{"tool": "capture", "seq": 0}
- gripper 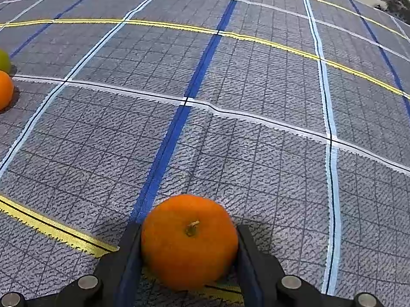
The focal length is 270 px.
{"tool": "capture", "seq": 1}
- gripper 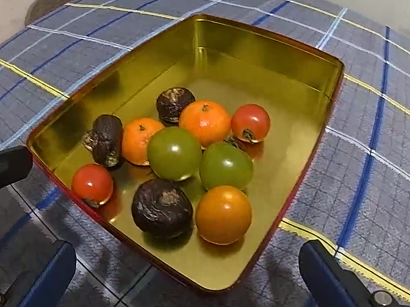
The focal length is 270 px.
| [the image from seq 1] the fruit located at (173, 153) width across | 4 centimetres. |
